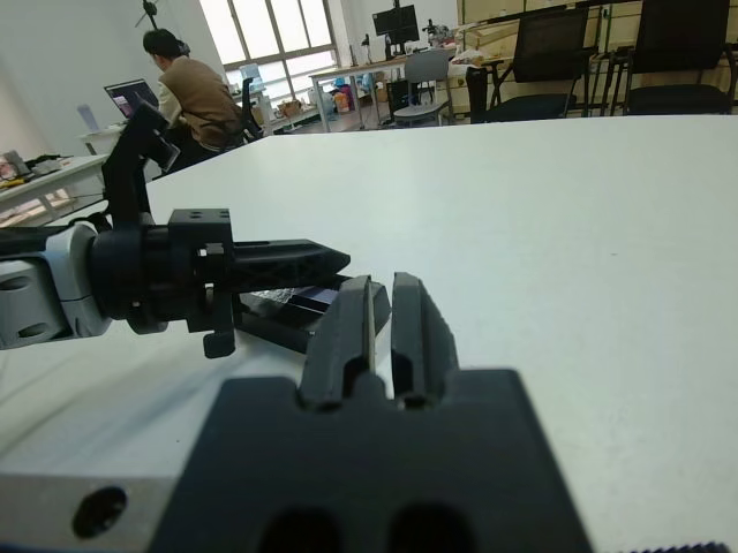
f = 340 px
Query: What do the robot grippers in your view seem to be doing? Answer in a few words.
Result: Handling a dark object together
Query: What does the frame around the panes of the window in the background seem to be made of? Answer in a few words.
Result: Metal, by the look of it
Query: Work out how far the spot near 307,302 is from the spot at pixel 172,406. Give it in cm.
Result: 10
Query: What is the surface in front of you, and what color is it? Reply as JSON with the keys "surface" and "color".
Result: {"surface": "table", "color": "white"}
